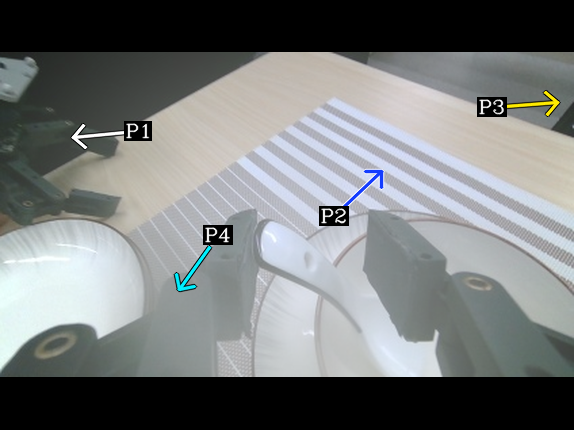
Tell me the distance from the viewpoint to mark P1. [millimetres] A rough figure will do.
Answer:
306mm
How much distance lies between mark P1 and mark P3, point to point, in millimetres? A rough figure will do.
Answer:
1764mm
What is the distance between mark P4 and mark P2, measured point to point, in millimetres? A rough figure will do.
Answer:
247mm
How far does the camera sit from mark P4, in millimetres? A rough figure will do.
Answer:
66mm
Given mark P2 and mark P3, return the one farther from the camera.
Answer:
mark P3
